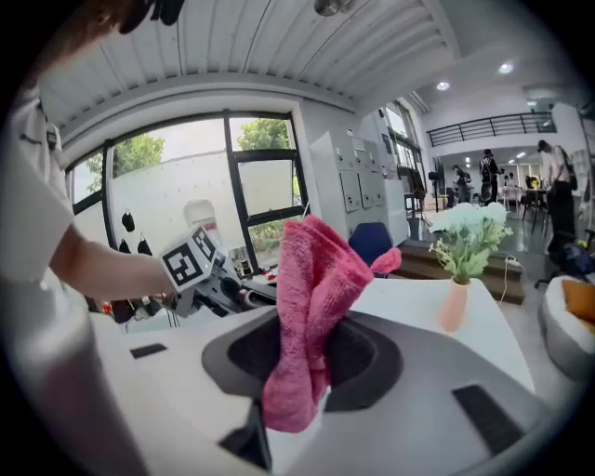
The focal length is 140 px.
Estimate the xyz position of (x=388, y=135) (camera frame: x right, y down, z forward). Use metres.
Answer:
(2.035, -2.414, 2.600)

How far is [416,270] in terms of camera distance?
155.4 cm

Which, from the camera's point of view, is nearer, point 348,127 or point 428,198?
point 348,127

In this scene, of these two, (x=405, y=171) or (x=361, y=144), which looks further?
(x=405, y=171)

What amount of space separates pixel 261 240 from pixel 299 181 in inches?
38.88

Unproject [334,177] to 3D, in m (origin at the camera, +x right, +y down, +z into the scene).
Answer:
(0.343, -0.644, 1.430)

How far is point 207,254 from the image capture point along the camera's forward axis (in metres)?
0.198

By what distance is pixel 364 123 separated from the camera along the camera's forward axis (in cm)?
218.9

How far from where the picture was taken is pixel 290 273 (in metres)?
0.086

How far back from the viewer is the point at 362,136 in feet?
7.007

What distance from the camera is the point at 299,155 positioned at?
1.864 meters

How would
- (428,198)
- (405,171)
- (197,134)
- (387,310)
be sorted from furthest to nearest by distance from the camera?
(428,198), (405,171), (197,134), (387,310)

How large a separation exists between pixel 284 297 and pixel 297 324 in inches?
0.74

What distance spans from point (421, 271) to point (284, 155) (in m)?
2.426

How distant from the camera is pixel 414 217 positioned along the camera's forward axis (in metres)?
2.541

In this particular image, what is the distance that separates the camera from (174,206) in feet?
4.227

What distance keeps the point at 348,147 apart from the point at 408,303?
1.653 m

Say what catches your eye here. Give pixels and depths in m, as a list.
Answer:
- cloth (311, 298): 0.084 m
